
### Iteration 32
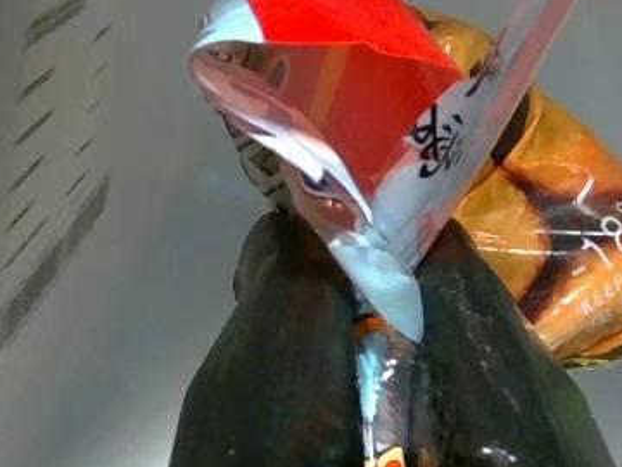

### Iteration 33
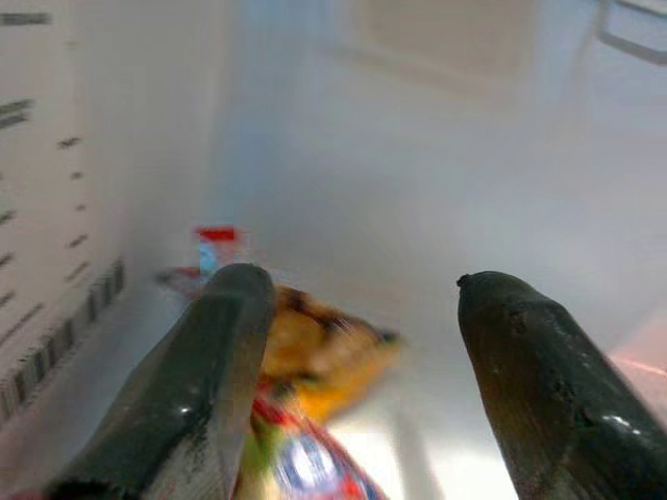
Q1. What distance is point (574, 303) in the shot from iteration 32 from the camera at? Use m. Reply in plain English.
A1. The z-distance from the camera to point (574, 303) in the shot from iteration 32 is 0.092 metres.

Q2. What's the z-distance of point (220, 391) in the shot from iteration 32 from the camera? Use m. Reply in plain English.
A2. Point (220, 391) in the shot from iteration 32 appears at a camera distance of 0.062 metres.

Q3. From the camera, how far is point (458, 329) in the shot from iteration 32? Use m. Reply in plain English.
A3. Point (458, 329) in the shot from iteration 32 is at a depth of 0.066 metres.

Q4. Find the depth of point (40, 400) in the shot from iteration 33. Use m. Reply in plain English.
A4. The range from the camera to point (40, 400) in the shot from iteration 33 is 0.119 metres.

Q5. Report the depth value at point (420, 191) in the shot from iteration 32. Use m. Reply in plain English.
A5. The distance from the camera to point (420, 191) in the shot from iteration 32 is 0.074 metres.

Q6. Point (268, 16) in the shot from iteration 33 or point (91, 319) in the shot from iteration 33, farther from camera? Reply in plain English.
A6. When point (268, 16) in the shot from iteration 33 and point (91, 319) in the shot from iteration 33 are compared by camera distance, the farther is point (268, 16) in the shot from iteration 33.

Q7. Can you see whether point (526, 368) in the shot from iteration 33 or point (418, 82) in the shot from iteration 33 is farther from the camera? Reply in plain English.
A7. Of point (526, 368) in the shot from iteration 33 and point (418, 82) in the shot from iteration 33, the one sitting further away is point (418, 82) in the shot from iteration 33.

